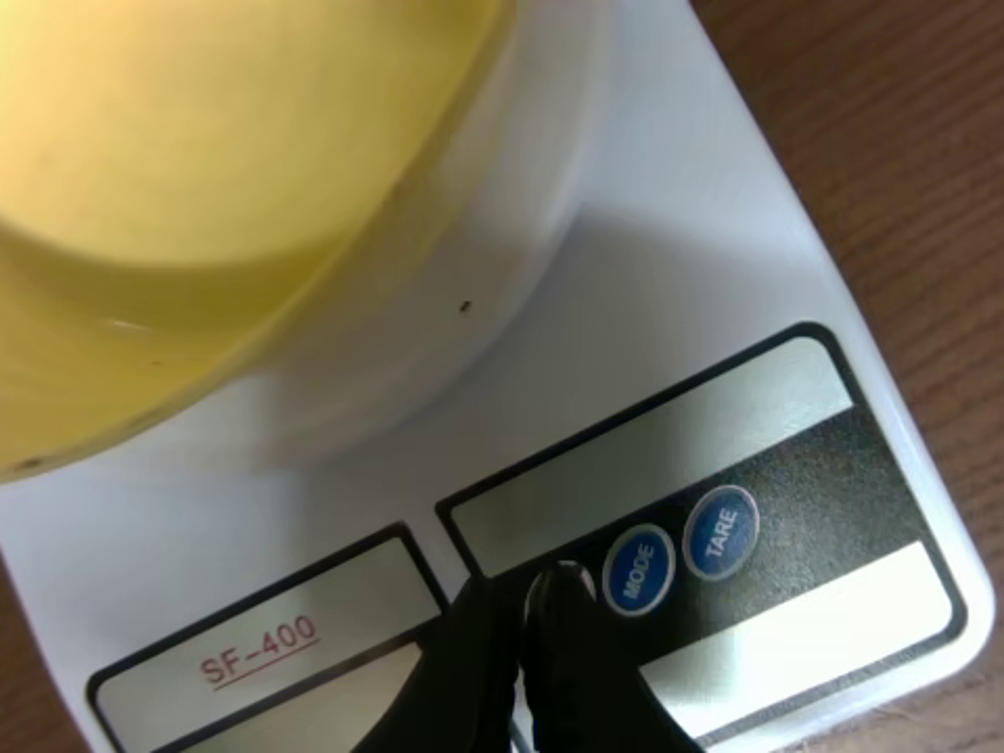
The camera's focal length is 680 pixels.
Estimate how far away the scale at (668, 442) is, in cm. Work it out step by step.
Actual size ≈ 15.0 cm
Edge pixels: (53, 675), (844, 288)
Size in pixels = sqrt((844 - 53)^2 + (675 - 288)^2) = 881 px
Depth = focal length * actual size / size in pixels = 680 * 15.0 / 881 = 11.6 cm
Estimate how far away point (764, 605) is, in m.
0.107
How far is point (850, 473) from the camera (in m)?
0.104
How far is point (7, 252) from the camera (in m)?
0.097
